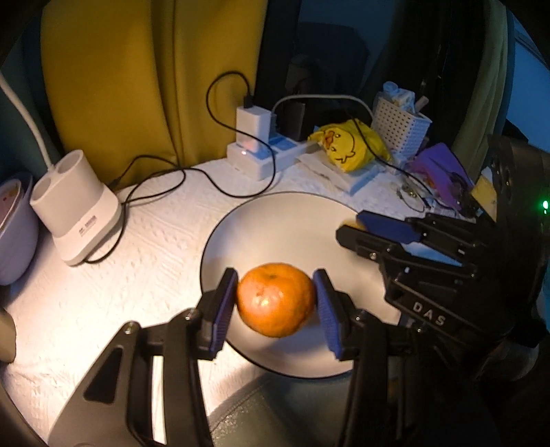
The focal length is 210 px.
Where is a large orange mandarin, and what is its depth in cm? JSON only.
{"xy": [276, 299], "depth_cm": 8.7}
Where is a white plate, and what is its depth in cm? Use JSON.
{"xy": [292, 220], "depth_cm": 21.8}
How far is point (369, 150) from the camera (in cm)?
25.8
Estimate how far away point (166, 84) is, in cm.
18.2
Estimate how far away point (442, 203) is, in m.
0.28
